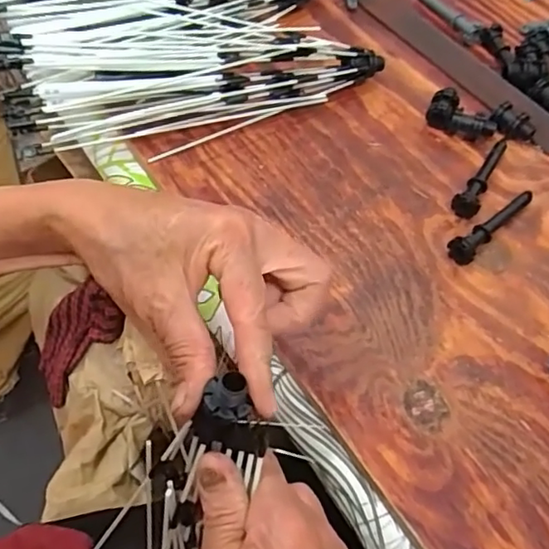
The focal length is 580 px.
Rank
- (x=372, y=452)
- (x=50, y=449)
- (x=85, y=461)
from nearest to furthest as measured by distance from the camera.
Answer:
(x=372, y=452)
(x=85, y=461)
(x=50, y=449)

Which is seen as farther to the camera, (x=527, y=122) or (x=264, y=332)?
(x=527, y=122)

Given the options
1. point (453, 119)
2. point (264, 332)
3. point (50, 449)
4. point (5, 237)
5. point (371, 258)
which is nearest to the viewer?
point (264, 332)

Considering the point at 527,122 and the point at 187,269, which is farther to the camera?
the point at 527,122

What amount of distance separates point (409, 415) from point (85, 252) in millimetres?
224

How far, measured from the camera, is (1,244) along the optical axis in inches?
12.03

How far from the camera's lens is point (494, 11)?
640mm

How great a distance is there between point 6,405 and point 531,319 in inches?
42.44

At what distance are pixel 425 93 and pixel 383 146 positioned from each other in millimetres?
87

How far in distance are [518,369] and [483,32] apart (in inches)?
14.42

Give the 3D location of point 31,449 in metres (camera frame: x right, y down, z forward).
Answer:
(-0.473, 0.339, 1.130)

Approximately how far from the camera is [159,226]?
0.279m

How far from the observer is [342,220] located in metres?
0.458

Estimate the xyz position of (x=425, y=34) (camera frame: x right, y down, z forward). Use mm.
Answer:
(154, -246, 596)

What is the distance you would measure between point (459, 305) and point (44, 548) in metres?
0.393

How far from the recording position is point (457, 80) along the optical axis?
21.96 inches

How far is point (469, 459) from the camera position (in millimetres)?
359

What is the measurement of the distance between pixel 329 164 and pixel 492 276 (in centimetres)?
16.0

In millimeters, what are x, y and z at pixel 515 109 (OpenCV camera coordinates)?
(214, -147, 517)

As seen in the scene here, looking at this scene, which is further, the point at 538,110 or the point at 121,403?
the point at 121,403

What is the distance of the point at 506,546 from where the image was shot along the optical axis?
1.092 ft

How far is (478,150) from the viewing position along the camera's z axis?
1.676ft

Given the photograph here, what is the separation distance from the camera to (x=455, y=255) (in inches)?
17.11
